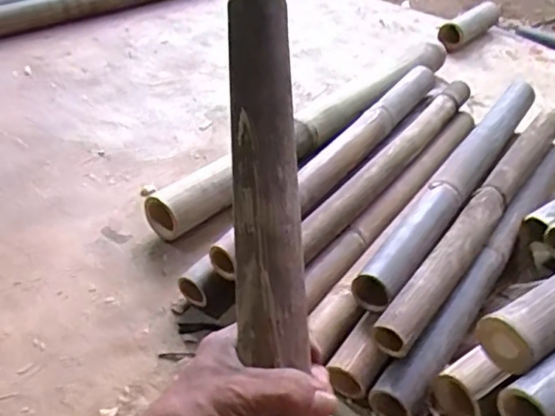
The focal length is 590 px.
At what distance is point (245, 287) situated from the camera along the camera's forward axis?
39.8 centimetres

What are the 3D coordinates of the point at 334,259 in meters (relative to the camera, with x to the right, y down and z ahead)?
(0.080, 0.072, 0.824)

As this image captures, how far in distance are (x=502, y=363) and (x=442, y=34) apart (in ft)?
3.43

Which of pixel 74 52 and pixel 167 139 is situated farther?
pixel 74 52

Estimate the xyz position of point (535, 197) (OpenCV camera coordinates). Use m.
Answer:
(0.411, -0.017, 0.955)

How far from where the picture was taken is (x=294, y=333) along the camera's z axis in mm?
389

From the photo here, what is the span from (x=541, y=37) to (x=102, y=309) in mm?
1882

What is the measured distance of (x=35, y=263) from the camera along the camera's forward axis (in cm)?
84.7

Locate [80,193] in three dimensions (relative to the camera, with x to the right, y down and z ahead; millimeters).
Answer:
(-339, -25, 998)

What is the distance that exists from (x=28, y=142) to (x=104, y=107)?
17.3 centimetres

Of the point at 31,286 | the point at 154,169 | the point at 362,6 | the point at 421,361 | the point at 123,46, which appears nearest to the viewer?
the point at 421,361

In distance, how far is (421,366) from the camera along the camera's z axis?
0.68 m

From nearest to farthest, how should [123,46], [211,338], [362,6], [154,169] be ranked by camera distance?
[211,338]
[154,169]
[123,46]
[362,6]

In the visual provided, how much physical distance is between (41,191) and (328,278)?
1.704ft

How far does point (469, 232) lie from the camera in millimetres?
801

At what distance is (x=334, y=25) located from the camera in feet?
5.09

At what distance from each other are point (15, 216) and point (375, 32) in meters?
1.03

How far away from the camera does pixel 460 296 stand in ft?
2.52

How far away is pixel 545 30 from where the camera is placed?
2115 mm

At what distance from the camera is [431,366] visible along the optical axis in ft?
2.23

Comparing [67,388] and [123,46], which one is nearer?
[67,388]

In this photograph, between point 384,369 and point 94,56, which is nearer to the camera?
point 384,369

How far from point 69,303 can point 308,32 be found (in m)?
0.99
